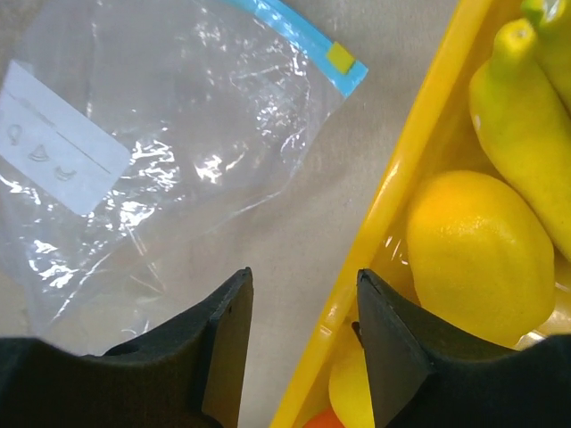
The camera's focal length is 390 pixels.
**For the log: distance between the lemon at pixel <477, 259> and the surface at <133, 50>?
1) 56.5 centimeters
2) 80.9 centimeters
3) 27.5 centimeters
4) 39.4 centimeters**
3

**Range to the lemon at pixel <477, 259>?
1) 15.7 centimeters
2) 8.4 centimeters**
1

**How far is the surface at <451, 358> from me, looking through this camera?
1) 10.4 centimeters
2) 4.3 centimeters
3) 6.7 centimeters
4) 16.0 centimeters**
3

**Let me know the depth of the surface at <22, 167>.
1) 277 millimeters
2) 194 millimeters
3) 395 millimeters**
2

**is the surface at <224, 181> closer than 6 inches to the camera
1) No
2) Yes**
1

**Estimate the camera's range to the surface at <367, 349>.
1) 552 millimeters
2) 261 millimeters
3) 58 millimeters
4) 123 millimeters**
4

